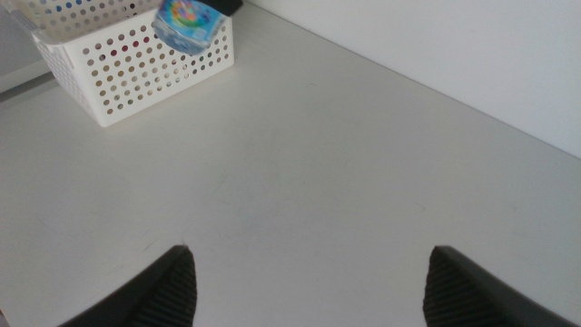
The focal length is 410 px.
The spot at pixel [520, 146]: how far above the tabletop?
It's 0 millimetres up.

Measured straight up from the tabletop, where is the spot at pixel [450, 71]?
Its height is 46 millimetres.

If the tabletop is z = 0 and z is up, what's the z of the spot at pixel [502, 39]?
It's 120 millimetres up.

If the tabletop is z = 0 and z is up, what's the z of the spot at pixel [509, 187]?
Its height is 0 millimetres.

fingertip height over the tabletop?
The drop is 295 millimetres.

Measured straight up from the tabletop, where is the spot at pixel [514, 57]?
Its height is 102 millimetres.

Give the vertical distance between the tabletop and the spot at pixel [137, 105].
Its height is 21 millimetres.

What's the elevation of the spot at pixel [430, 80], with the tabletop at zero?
Its height is 17 millimetres.

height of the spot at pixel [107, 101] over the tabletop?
Its height is 48 millimetres.

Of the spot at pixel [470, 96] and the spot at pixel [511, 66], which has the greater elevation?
The spot at pixel [511, 66] is higher.

